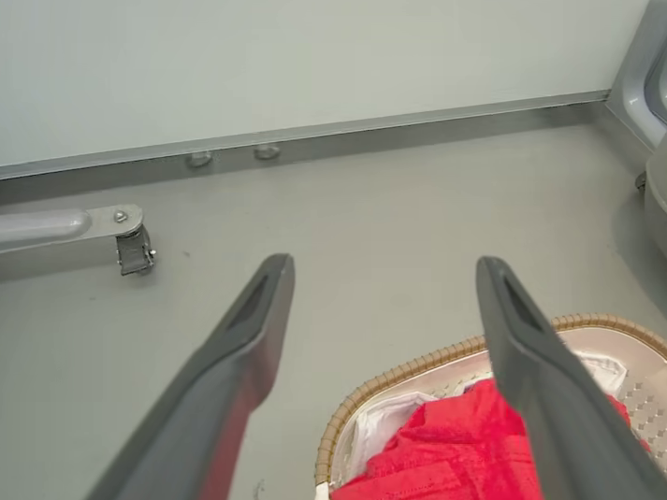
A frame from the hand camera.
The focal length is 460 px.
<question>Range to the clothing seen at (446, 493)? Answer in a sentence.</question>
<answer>The clothing seen at (446, 493) appears at a camera distance of 28.9 cm.</answer>
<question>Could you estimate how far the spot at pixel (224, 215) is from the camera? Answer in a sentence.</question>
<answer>The spot at pixel (224, 215) sits 71.2 cm from the camera.</answer>
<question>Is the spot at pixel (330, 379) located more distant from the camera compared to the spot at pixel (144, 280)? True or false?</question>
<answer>False</answer>
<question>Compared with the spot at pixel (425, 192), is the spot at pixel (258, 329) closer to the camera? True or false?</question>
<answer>True</answer>
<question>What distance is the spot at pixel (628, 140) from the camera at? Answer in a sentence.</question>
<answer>The estimated depth of the spot at pixel (628, 140) from the camera is 77.5 cm.</answer>
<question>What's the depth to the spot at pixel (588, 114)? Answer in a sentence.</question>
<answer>The estimated depth of the spot at pixel (588, 114) from the camera is 83.2 cm.</answer>
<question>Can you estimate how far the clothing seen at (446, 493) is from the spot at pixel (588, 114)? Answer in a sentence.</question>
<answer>The distance separating the spot at pixel (588, 114) and the clothing seen at (446, 493) is roughly 79.9 cm.</answer>
